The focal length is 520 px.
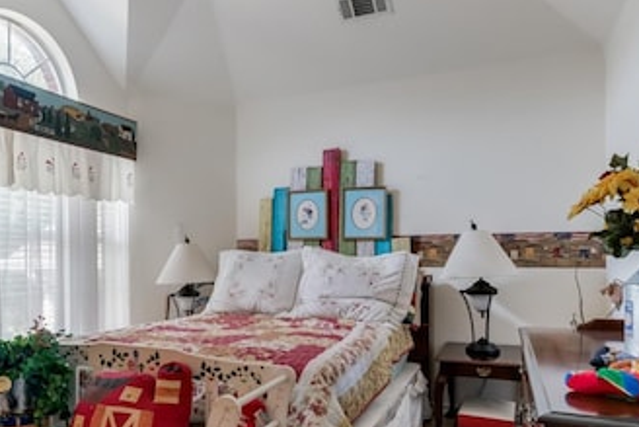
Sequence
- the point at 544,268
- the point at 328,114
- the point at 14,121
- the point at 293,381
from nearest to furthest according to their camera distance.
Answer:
the point at 293,381, the point at 14,121, the point at 544,268, the point at 328,114

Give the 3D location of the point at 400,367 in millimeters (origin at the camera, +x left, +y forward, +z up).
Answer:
(-486, 3339, -980)

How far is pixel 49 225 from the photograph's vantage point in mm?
3317

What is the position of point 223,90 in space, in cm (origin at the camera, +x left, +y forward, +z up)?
(85, 446, 104)

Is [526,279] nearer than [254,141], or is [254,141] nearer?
[526,279]

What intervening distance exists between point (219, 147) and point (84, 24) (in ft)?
4.68

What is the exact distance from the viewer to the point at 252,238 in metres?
4.58

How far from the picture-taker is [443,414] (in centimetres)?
364

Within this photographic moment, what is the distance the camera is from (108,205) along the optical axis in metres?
3.80

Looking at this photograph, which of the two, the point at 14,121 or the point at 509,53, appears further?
the point at 509,53

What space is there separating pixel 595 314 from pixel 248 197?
274 centimetres

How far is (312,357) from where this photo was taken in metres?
2.06

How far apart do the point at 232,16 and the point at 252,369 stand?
288 centimetres

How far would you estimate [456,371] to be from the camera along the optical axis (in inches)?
127

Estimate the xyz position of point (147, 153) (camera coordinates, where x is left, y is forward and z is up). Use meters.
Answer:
(1.40, 4.07, 0.48)

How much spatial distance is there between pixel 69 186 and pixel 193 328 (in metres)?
1.40

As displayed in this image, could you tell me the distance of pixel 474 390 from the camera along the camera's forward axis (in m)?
3.81

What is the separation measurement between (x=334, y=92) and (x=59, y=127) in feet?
7.04

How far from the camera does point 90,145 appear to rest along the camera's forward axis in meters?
3.53

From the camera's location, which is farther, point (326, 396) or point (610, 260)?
point (610, 260)

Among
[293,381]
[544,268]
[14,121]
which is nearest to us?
[293,381]

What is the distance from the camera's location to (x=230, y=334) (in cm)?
258

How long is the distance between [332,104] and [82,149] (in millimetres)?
1992
